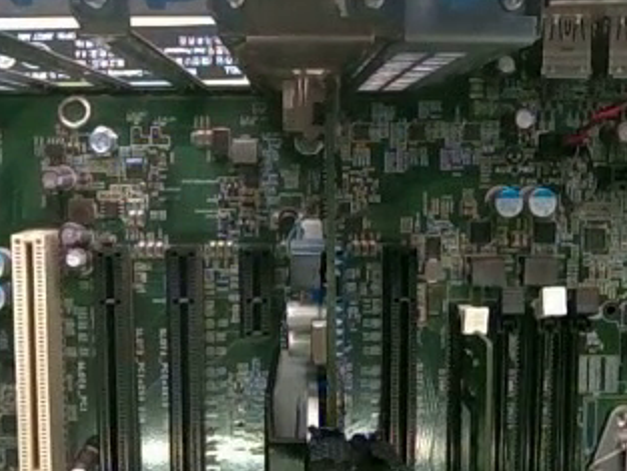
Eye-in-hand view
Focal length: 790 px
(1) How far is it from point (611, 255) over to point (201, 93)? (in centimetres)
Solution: The distance is about 12.7 cm.
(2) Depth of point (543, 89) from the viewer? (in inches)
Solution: About 8.7 in from the camera.
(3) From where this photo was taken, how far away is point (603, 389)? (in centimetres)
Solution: The camera is 23.4 cm from point (603, 389).
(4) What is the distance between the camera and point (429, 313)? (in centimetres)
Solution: 23.0 cm.
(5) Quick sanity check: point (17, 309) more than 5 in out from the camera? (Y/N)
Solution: Y
